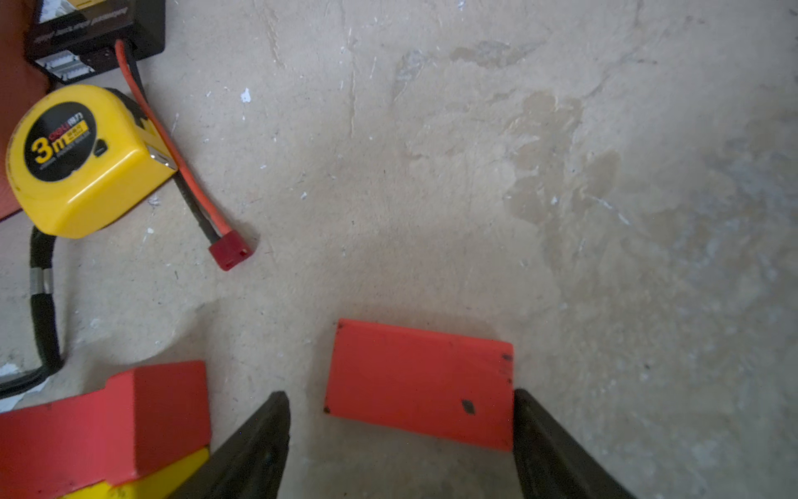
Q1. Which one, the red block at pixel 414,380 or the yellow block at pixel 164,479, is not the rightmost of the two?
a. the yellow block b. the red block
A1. a

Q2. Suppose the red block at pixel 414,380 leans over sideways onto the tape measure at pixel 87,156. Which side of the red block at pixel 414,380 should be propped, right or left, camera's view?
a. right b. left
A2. b

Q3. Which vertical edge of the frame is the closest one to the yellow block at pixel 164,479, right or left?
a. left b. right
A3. a

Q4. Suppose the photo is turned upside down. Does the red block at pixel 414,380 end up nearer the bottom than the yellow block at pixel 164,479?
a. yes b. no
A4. a

